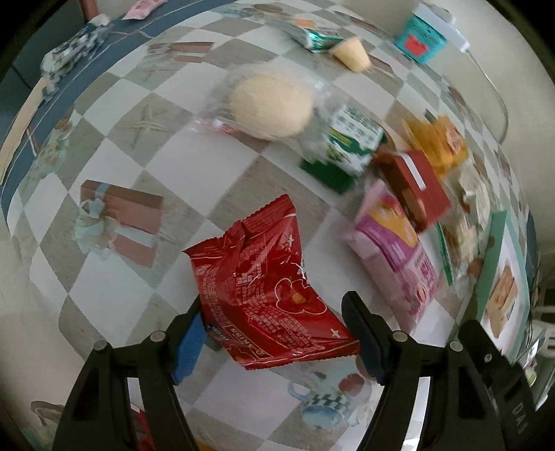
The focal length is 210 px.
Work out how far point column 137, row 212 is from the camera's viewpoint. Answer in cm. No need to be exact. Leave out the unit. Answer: 13
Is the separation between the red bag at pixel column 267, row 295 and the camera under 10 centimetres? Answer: Yep.
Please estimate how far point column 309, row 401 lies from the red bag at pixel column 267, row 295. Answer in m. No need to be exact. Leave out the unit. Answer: 0.11
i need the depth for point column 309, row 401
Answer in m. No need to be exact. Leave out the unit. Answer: 0.13
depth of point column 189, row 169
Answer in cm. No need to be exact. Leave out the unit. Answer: 14
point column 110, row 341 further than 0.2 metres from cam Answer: Nope.
